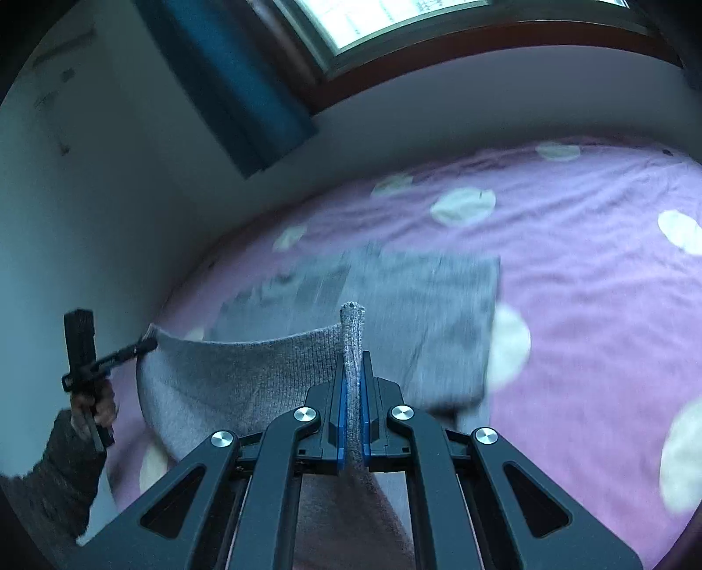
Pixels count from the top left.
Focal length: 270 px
For the spot at 561,397 and the spot at 541,195, whose distance to the camera is larger?
The spot at 541,195.
Please tell me the depth of the spot at 236,240 as seen from the camera. No need to be exact. Don't use digits.
Eighty-two centimetres.
Is the spot at 346,162 less than 84 centimetres away from where the picture was taken? Reply YES or NO.
YES.
Camera distance of the spot at 242,307? No need to be exact. Don't use digits.
Forty-five centimetres.
Find the distance between the spot at 511,379 and the camera. No need to be exact. Don't use digits.
Eighteen centimetres.
